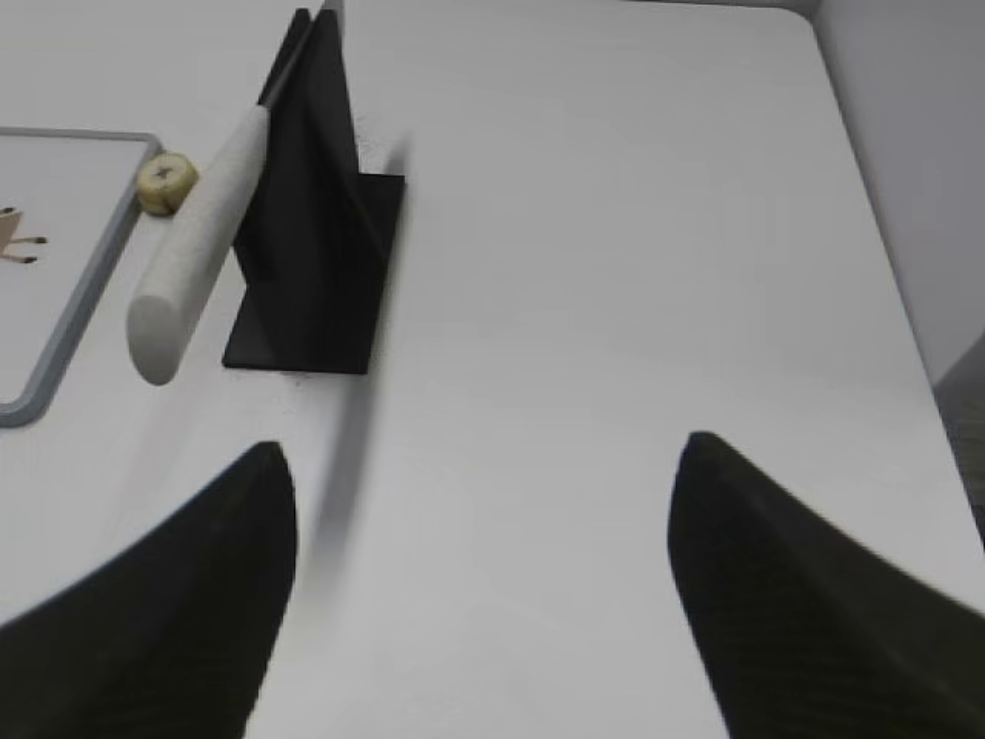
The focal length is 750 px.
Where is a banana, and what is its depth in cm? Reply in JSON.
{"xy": [165, 180], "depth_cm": 46.5}
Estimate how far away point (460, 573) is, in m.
0.346
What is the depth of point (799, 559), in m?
0.082
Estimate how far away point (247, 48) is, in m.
0.579
